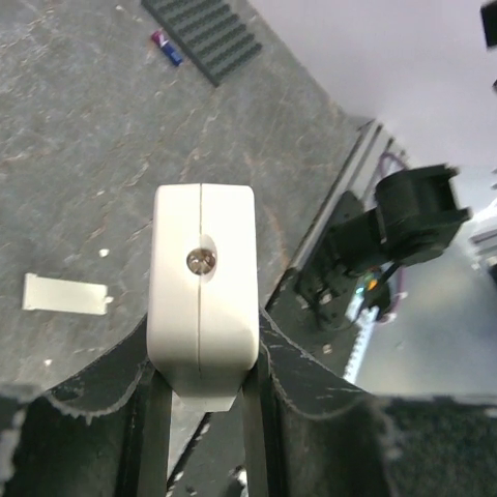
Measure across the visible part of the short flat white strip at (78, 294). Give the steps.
Physical size: about 6.7 cm
Endpoints: (23, 291), (112, 297)
Size in the image = sqrt((112 - 23)^2 + (297 - 291)^2) = 89 px
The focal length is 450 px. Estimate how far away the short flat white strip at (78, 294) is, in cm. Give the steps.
Depth = focal length * physical size / size in the image = 450 * 6.7 / 89 = 33.9 cm
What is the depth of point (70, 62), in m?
0.418
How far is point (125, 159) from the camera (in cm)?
41.5
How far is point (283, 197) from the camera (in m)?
0.526
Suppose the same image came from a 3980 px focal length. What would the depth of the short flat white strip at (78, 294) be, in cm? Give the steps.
Depth = focal length * physical size / size in the image = 3980 * 6.7 / 89 = 299.6 cm
